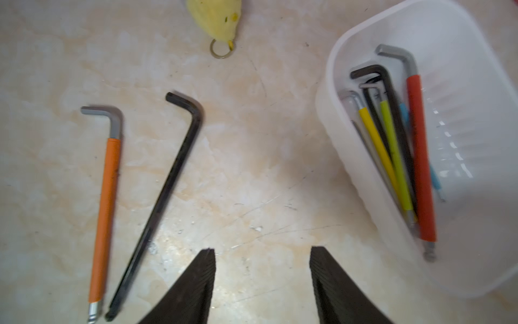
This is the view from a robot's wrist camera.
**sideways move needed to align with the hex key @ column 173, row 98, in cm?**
Estimate: 9.9 centimetres left.

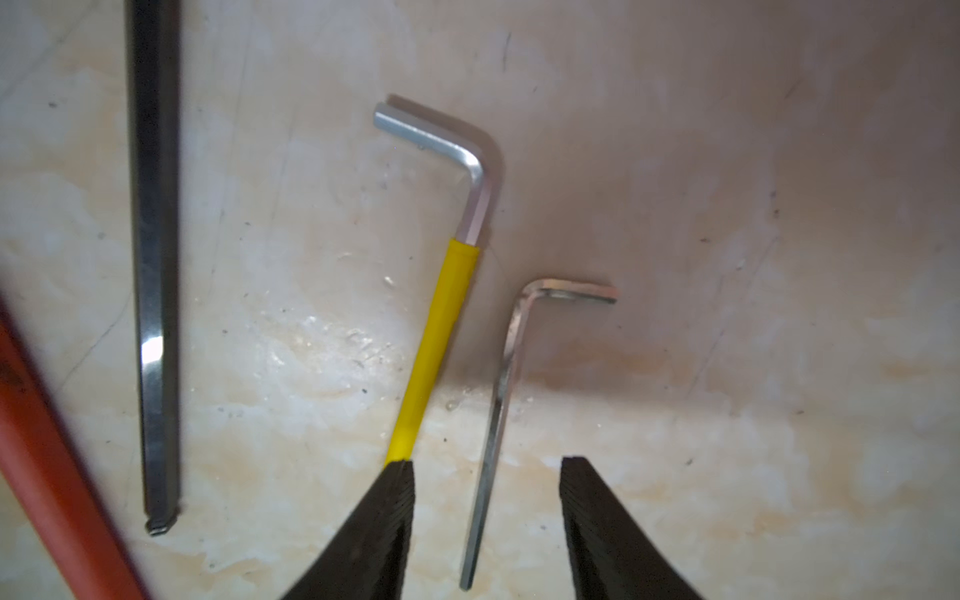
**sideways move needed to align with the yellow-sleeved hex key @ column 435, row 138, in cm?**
Estimate: 1.4 centimetres left.

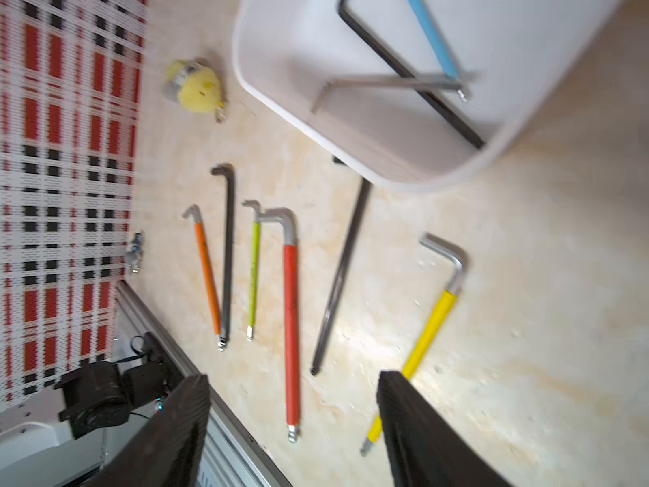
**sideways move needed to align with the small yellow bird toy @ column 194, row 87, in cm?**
Estimate: 12.2 centimetres left.

